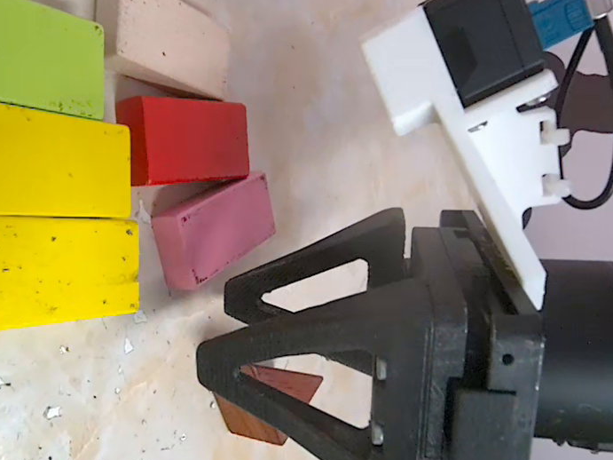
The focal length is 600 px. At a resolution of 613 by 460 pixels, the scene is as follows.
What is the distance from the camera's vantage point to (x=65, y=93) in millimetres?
177

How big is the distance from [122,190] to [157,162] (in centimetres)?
1.9

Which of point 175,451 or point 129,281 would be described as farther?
point 175,451

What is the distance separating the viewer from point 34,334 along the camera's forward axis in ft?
0.594

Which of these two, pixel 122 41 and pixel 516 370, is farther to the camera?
pixel 122 41

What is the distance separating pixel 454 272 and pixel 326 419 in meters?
0.062

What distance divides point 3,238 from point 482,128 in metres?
0.137

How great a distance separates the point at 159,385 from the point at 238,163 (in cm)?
9.1

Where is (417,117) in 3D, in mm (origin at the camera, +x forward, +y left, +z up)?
(181, -31, 31)

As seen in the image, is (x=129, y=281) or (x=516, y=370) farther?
(x=129, y=281)

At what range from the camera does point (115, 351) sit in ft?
0.690

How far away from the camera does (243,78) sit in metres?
0.279

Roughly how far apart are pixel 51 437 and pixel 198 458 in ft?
0.253

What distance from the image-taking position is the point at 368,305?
0.182 meters

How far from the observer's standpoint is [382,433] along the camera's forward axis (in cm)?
18.4

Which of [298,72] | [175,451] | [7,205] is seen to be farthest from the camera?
[298,72]

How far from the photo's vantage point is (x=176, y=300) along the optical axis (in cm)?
23.8

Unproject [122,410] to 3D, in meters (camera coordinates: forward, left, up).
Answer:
(0.213, 0.069, -0.063)

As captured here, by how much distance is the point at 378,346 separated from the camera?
0.580ft

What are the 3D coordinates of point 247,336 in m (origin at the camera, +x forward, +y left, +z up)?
(0.195, 0.020, -0.033)

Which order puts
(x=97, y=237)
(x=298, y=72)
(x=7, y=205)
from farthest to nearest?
(x=298, y=72)
(x=97, y=237)
(x=7, y=205)

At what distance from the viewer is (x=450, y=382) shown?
6.85 inches

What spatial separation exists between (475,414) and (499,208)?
54 millimetres
